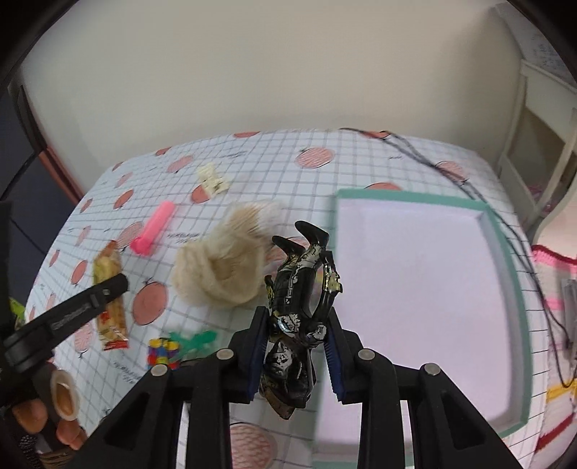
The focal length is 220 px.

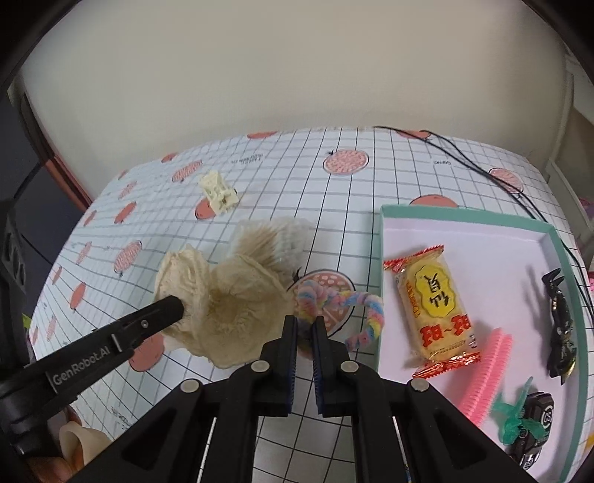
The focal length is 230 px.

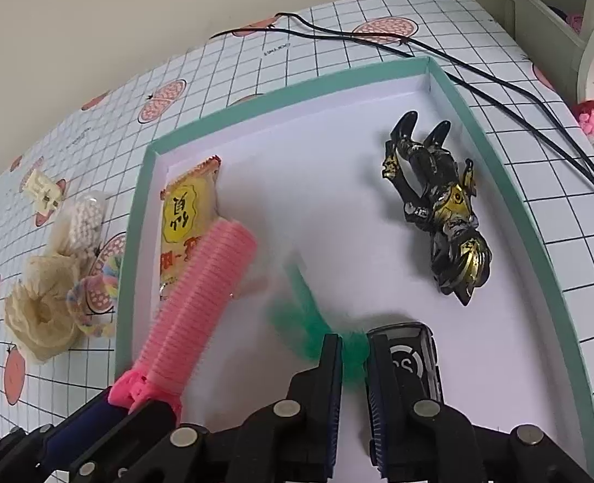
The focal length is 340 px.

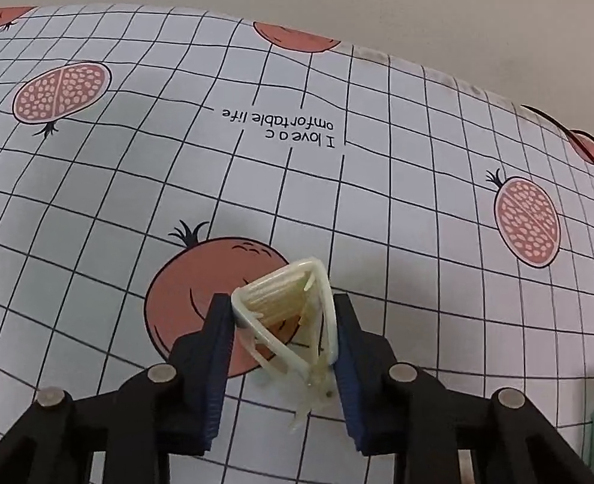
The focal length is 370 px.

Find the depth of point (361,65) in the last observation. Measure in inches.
9.7

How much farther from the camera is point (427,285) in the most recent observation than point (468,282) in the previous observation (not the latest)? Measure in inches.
1.9

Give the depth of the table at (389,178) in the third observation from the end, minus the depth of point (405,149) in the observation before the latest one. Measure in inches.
3.8

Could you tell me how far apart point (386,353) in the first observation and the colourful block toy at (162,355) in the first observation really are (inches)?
8.5

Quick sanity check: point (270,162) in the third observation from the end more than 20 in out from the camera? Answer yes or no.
No.

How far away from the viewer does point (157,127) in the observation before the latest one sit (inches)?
12.7

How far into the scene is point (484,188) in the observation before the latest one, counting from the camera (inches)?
6.6

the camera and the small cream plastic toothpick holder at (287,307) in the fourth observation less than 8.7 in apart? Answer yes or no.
Yes.

